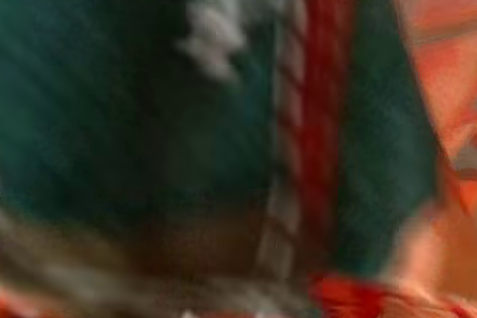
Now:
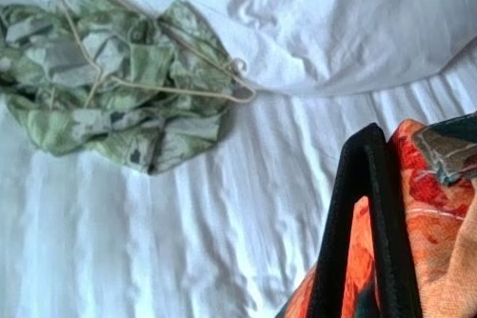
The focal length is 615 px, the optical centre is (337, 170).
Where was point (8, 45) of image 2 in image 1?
out of view
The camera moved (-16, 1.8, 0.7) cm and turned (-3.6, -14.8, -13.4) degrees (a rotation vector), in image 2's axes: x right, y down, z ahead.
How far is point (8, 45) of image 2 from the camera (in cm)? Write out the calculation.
Same point in image 1: out of view, so can't triangulate
Depth by eye ≈ 91.5 cm
